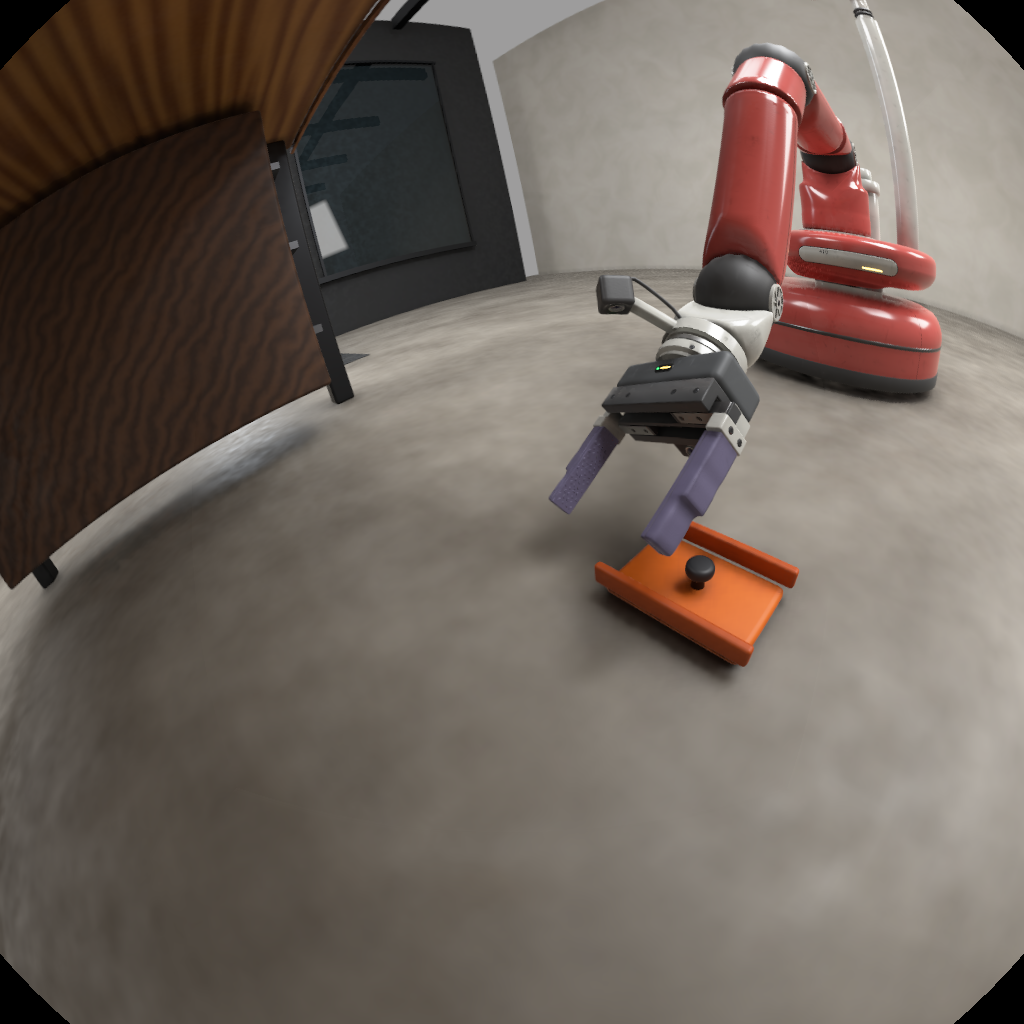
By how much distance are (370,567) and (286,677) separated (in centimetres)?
13.9

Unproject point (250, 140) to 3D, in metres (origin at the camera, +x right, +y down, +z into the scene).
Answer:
(-0.463, -0.658, 0.395)

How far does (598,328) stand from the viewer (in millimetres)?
1125

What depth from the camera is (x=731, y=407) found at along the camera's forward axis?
203mm

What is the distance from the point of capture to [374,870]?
157mm

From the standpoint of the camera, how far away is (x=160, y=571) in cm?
46.5

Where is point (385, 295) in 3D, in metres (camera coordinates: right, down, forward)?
(-1.156, -1.978, 3.243)

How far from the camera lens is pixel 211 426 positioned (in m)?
0.580

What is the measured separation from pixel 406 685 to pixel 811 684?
0.910ft

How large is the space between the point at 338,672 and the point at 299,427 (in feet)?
2.547

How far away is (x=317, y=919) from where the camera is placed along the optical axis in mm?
127

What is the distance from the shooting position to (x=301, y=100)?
16.90 inches

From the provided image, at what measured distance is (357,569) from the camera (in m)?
0.387

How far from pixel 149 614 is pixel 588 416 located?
69.0cm

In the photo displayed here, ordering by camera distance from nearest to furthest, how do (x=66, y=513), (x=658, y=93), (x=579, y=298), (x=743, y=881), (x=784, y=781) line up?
(x=743, y=881)
(x=784, y=781)
(x=66, y=513)
(x=579, y=298)
(x=658, y=93)

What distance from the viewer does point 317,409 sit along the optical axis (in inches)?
38.51

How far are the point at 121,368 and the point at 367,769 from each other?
2.385 feet

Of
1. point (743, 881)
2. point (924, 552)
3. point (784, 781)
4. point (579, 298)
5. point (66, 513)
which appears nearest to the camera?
point (743, 881)

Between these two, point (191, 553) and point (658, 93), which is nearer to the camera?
point (191, 553)

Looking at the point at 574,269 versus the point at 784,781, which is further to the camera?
the point at 574,269

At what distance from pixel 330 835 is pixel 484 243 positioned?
456.6cm

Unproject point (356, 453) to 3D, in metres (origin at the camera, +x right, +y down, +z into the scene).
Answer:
(-0.260, -0.098, 0.644)

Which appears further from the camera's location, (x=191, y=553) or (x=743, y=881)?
(x=191, y=553)
